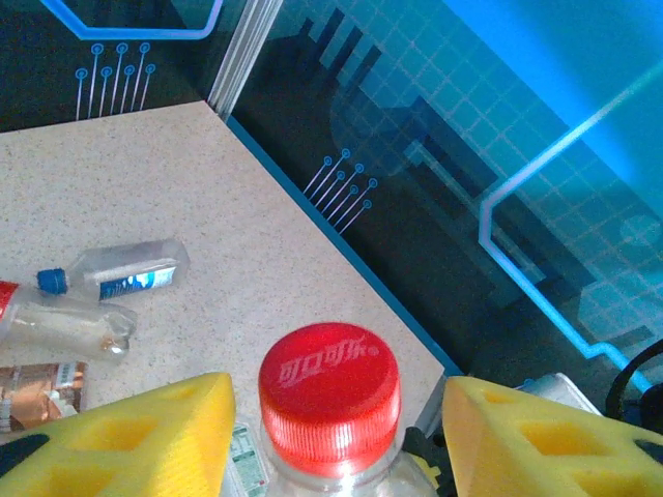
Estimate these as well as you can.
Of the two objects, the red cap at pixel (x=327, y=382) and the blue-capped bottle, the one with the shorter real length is the red cap.
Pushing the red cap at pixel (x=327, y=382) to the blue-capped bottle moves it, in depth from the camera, farther
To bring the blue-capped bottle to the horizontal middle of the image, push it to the right.
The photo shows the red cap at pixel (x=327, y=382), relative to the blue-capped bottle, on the right.
